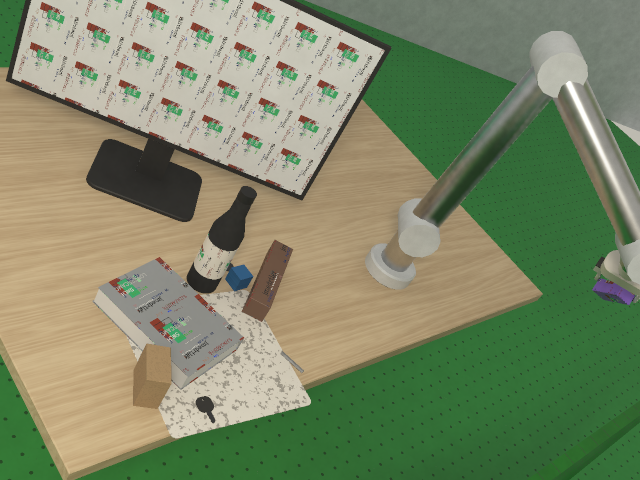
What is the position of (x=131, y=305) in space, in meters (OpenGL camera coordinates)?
(-0.312, -0.108, -1.260)

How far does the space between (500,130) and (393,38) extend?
3.272 m

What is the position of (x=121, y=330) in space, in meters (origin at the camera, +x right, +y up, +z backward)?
(-0.328, -0.150, -1.260)

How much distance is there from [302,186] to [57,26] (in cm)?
54.7

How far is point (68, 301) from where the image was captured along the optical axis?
1.255 metres

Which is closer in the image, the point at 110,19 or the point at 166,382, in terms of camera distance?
the point at 166,382

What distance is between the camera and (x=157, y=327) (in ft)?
4.106

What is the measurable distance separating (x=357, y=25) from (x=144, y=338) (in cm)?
354.6

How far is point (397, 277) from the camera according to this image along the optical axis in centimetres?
165.9

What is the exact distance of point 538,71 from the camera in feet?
4.435

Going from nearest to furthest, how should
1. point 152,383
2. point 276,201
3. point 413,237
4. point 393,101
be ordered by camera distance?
point 152,383, point 413,237, point 276,201, point 393,101

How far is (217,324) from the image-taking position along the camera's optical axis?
1317 mm

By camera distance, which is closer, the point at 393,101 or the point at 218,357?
the point at 218,357

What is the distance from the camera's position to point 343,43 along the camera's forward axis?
1358 millimetres

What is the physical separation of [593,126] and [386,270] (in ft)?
1.734

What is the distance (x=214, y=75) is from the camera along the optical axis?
1404mm

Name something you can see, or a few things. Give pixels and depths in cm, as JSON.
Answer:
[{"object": "monitor", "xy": [199, 88], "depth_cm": 142.2}, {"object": "bottle", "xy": [221, 244], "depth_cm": 133.3}]

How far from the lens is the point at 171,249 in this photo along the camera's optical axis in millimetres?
1454
